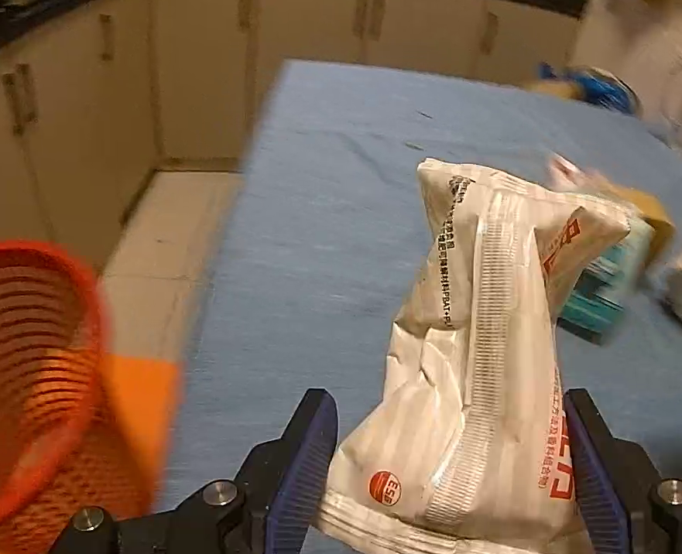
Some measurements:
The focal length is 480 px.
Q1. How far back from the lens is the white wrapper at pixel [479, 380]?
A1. 0.10 meters

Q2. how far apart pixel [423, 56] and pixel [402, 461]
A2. 1.55 meters

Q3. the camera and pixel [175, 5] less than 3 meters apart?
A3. Yes

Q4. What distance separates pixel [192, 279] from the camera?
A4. 1.33 meters

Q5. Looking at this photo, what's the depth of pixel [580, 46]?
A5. 1.30 meters

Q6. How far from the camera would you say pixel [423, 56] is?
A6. 1.43 meters

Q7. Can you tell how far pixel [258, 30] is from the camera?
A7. 1.38 meters

